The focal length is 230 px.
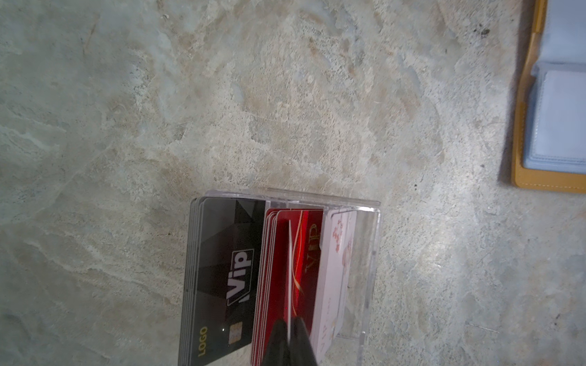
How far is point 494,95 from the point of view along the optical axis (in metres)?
0.180

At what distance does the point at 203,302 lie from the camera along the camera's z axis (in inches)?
4.58

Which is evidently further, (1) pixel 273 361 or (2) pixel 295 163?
(2) pixel 295 163

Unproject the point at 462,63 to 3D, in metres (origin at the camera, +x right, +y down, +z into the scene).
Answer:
(0.126, -0.082, 0.180)

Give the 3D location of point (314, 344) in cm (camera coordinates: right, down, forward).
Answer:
(1.2, 8.7, 12.8)

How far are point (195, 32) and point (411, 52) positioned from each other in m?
0.166

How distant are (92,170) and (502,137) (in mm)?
326

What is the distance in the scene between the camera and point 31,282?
0.628 ft

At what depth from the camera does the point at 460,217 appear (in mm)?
181

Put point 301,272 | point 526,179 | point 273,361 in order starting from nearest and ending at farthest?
point 273,361 → point 301,272 → point 526,179

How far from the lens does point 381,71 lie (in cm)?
18.2

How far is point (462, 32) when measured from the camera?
180 mm

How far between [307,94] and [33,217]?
252 millimetres

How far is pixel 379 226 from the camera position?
182 mm

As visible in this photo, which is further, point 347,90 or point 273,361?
point 347,90

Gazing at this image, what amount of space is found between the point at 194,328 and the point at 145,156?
0.136 meters

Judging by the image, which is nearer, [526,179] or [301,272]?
[301,272]

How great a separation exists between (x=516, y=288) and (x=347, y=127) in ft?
0.578

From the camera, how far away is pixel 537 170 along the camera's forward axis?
171 millimetres

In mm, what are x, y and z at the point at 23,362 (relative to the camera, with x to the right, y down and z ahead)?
(-245, 152, 192)

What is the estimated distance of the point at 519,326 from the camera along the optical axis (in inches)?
7.06

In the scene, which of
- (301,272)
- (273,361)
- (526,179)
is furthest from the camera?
(526,179)

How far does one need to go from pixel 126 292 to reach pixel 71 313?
0.182ft
